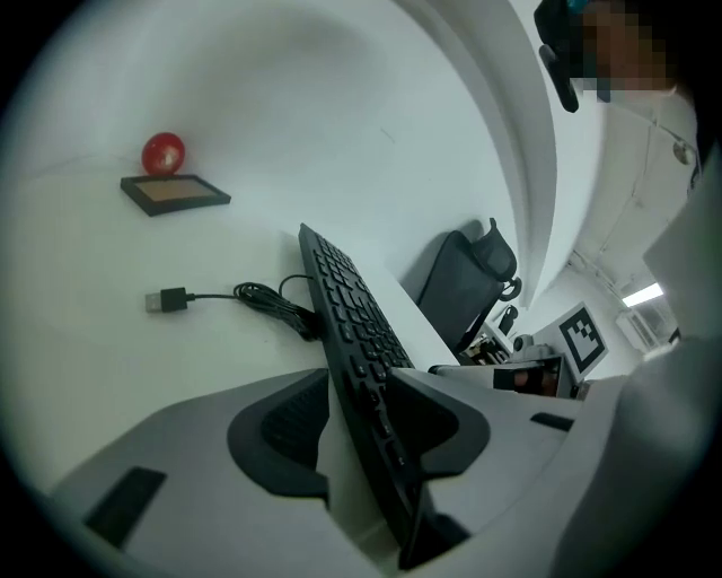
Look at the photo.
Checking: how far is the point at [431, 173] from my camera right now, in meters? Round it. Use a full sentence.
Along the camera's viewing axis, the point at [431, 173] is 0.41 meters out.
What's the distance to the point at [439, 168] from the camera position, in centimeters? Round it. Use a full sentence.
Relative to the camera, the point at [439, 168] sits at a depth of 41 centimeters.
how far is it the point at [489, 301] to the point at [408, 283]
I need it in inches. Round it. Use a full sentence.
Going straight from the point at [489, 301] to the point at [408, 283] covers 20 inches.
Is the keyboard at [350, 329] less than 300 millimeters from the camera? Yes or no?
yes
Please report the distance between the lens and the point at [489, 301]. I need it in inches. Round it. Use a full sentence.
The point at [489, 301] is at a depth of 31 inches.
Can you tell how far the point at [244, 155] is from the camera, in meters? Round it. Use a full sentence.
The range from the camera to the point at [244, 155] is 0.24 meters.
